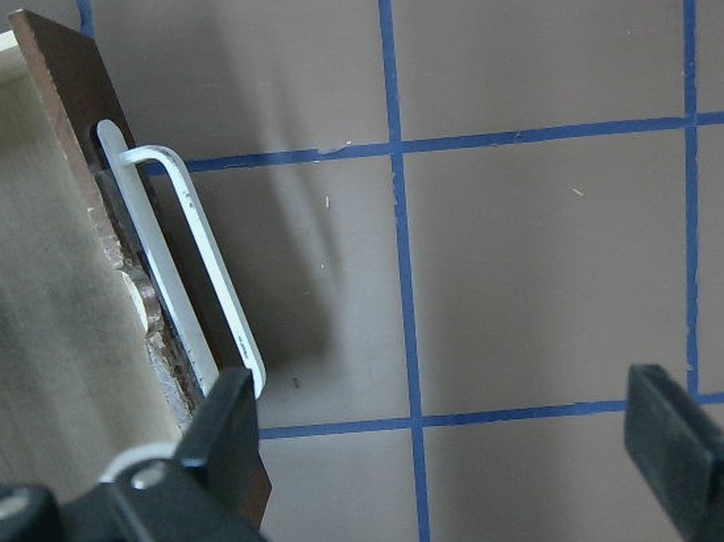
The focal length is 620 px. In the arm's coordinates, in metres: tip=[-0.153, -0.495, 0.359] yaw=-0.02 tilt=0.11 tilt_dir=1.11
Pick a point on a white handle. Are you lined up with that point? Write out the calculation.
White handle: pixel (123, 158)
Where the gripper would land: (400, 233)
Offset right in the image ≈ -0.157 m
Offset up in the image ≈ 0.062 m
Image right, in the arm's axes = (cos(yaw), sin(yaw)) = (cos(-0.02), sin(-0.02)) = (1.000, -0.020)
Image up, in the arm's axes = (-sin(yaw), cos(yaw)) = (0.020, 1.000)
Move = offset right × image right + offset up × image up = -0.157 × (1.000, -0.020) + 0.062 × (0.020, 1.000) = (-0.156, 0.065) m
Target = tip + move = (-0.153, -0.495) + (-0.156, 0.065) = (-0.309, -0.430) m
Distance to move = √((-0.156)² + 0.065²) = 0.169 m
Lined up (within 0.02 m)? 0.169 ≥ 0.02, so no
